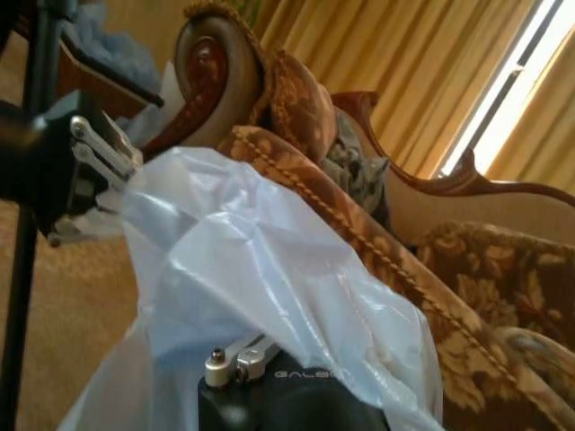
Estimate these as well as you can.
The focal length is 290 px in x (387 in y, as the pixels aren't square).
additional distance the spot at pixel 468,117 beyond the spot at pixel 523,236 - 0.74 metres
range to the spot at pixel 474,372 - 0.66 metres
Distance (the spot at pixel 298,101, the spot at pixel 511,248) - 1.03 metres
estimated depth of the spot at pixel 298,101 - 0.95 metres
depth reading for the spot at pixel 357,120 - 1.67 metres
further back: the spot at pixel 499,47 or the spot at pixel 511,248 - The spot at pixel 499,47
